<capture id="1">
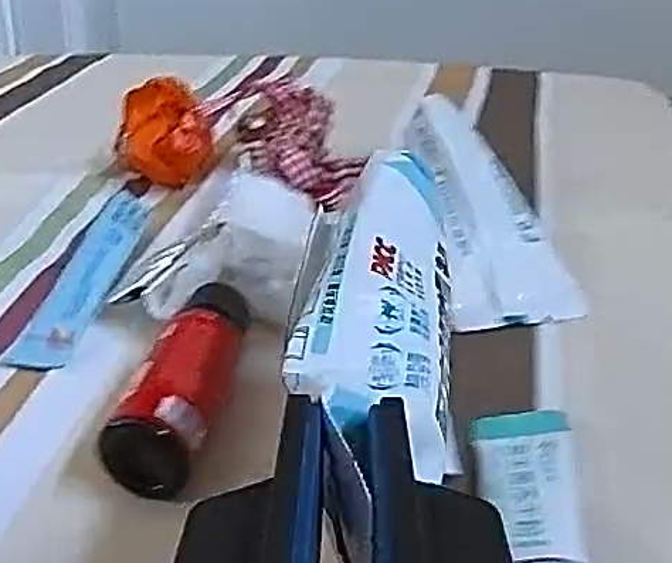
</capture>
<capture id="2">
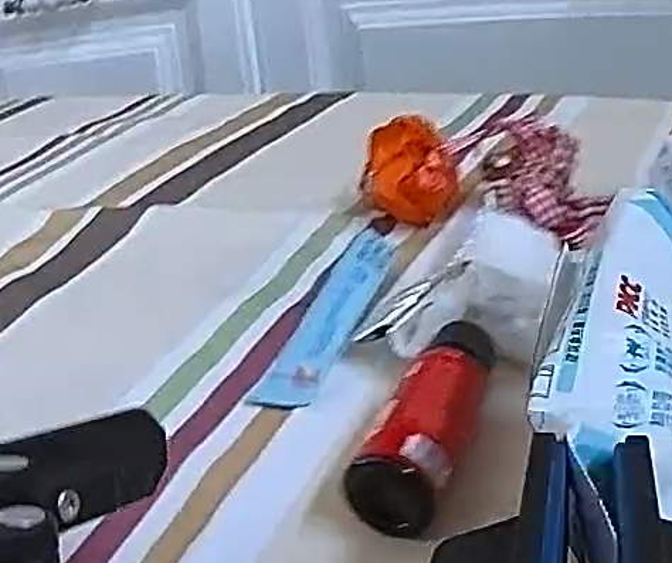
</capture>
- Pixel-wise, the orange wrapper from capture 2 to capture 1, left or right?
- Left
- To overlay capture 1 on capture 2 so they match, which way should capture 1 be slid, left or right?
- Right
